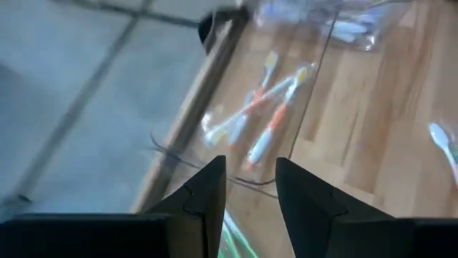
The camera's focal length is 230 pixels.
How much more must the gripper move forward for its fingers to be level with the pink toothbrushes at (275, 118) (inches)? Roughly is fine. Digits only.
10
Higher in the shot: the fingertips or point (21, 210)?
the fingertips
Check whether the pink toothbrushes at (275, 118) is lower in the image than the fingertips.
no
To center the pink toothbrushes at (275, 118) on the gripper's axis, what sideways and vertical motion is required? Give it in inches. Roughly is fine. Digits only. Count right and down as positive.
+2, +2
